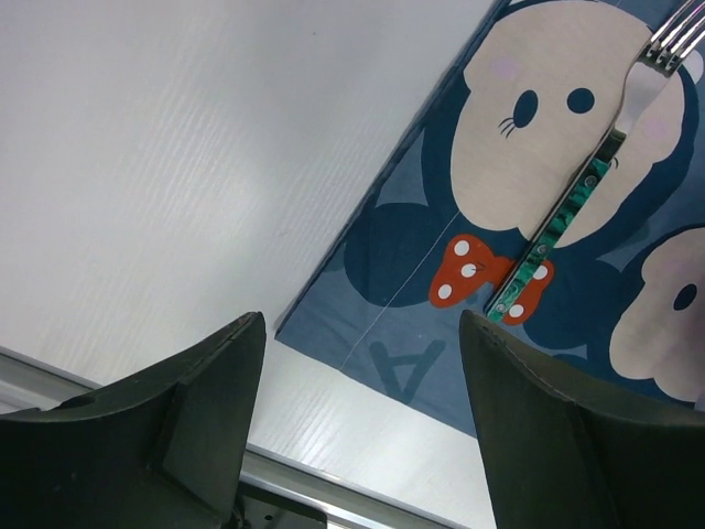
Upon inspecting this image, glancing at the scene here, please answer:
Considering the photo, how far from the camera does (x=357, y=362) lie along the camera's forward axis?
293 millimetres

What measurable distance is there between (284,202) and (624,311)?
237mm

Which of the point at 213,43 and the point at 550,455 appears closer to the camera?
the point at 550,455

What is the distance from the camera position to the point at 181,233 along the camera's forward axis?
0.250 m

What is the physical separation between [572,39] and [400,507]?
361 millimetres

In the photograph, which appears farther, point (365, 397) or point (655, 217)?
point (365, 397)

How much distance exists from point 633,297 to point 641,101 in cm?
12.5

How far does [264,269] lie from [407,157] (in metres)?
0.107

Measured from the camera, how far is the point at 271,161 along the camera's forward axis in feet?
0.776

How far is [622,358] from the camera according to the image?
30.8 cm

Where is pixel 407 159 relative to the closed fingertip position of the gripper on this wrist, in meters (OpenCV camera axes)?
(0.026, -0.078, 0.089)

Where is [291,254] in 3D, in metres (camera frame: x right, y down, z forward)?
(-0.040, -0.007, 0.260)

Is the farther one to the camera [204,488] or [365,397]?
[365,397]

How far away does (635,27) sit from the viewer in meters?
0.218

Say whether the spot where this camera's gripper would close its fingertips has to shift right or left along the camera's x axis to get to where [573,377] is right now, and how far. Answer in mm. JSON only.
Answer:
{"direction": "right", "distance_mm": 43}

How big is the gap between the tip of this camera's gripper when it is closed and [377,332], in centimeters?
13.7

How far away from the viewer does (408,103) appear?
22.8 centimetres

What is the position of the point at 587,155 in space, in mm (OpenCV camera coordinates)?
(131, -62, 244)

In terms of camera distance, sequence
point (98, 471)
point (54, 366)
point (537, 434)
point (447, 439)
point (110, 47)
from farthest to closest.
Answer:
1. point (447, 439)
2. point (54, 366)
3. point (110, 47)
4. point (537, 434)
5. point (98, 471)

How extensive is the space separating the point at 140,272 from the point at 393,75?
0.186 meters

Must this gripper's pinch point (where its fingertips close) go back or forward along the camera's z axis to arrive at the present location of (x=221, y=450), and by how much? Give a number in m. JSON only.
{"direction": "back", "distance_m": 0.045}

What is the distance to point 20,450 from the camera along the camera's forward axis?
0.157ft

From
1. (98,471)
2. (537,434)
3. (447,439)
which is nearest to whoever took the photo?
(98,471)

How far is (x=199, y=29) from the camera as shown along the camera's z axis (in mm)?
209

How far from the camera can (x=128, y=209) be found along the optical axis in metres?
0.243

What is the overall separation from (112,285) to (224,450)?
0.197 metres

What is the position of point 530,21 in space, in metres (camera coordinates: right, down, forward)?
(0.087, -0.122, 0.214)
